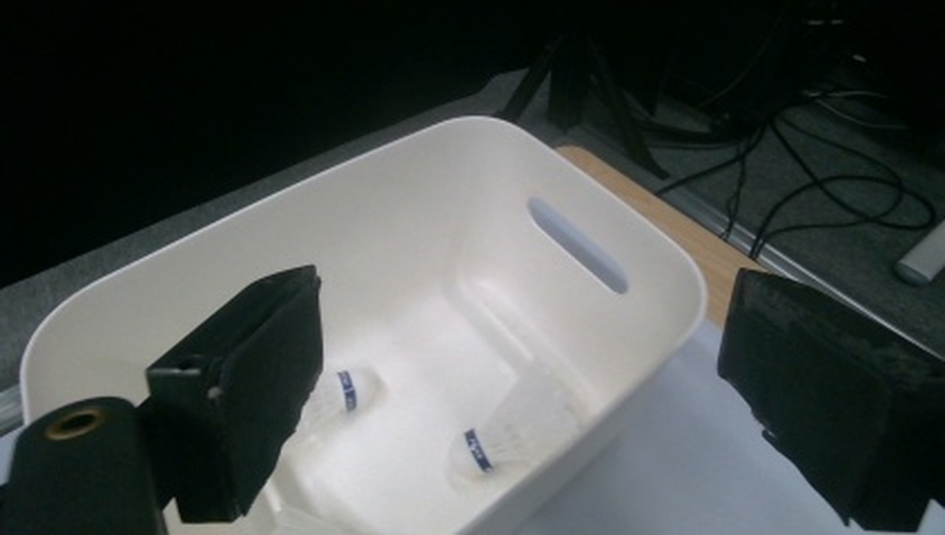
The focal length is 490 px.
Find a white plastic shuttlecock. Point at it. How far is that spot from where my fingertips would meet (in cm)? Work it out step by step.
Where the fingertips would meet: pixel (510, 295), depth: about 11.2 cm
White plastic shuttlecock: pixel (533, 420), depth: about 32.0 cm
Ahead = object depth - fingertip depth = 32.0 - 11.2 = 20.8 cm
Right of the fingertips: about 3.2 cm
Down from the fingertips: about 9.5 cm
Straight-line distance = sqrt(ahead^2 + right^2 + down^2) = sqrt(20.8^2 + 3.2^2 + 9.5^2) = 23.1 cm
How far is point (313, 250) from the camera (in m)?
0.29
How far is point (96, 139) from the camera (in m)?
0.98
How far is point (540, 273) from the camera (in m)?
0.33
